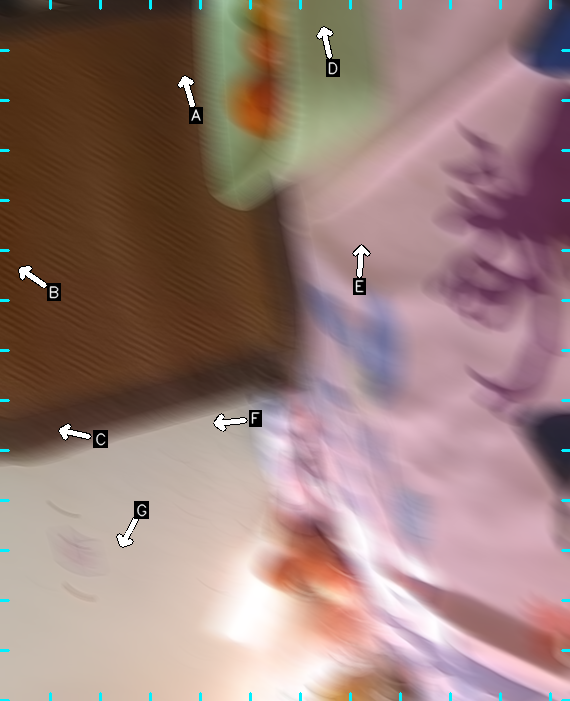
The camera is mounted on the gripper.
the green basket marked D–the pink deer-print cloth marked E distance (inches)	4.6
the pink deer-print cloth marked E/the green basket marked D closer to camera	green basket
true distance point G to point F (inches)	5.6
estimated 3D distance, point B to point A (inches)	8.8
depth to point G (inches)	18.6
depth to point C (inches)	17.7
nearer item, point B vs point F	point B
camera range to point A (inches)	18.6
